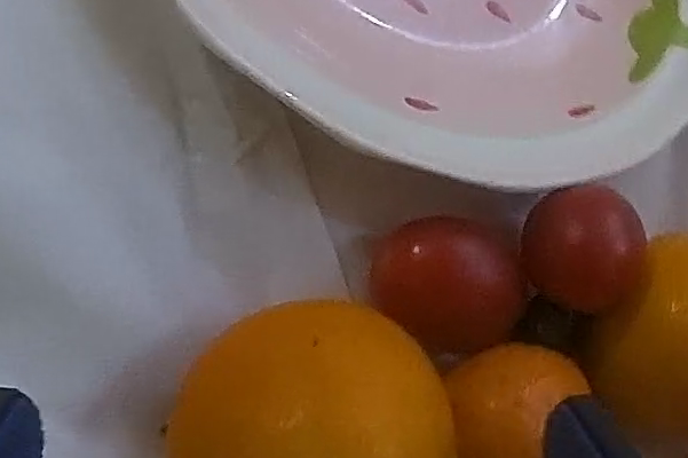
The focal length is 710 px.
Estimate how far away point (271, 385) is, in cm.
11.8
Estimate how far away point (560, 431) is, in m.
0.11
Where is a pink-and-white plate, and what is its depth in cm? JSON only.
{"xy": [537, 41], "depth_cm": 19.9}
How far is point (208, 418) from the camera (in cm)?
12.0
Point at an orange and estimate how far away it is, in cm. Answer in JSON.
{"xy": [308, 439], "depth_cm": 11.3}
